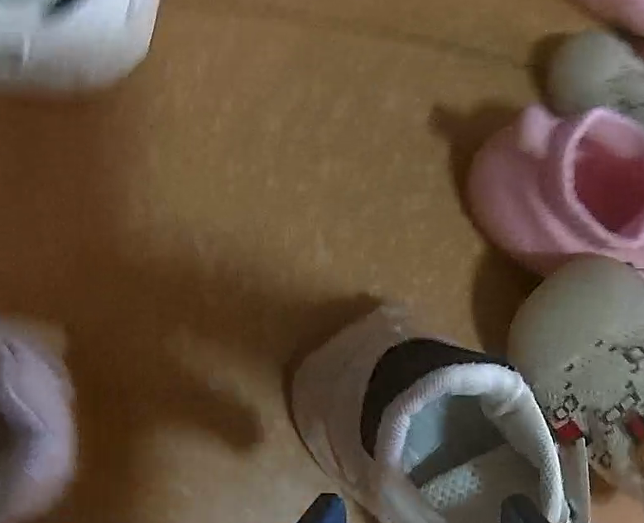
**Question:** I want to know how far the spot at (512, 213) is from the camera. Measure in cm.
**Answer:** 22.4 cm

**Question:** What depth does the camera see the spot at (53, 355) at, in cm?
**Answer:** 20.1 cm

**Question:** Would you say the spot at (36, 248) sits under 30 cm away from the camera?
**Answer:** Yes

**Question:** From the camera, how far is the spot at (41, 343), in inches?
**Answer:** 7.9 in

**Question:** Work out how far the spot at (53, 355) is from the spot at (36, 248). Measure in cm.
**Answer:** 3.9 cm

